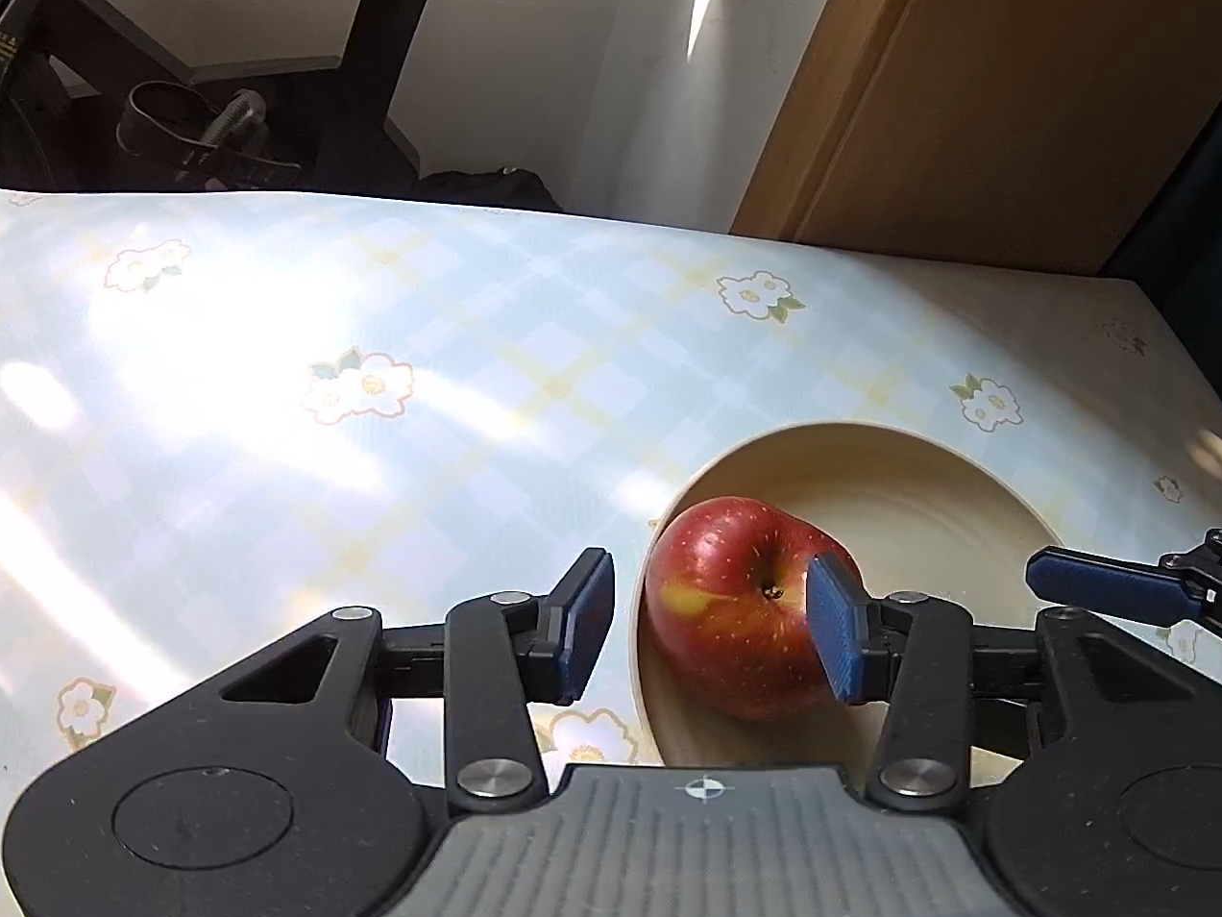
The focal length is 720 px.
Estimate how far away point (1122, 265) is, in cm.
56.9
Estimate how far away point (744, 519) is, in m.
0.204
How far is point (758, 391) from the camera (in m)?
0.328
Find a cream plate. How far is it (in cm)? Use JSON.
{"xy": [922, 495], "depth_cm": 29.7}
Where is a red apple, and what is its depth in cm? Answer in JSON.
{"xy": [734, 605], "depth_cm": 18.8}
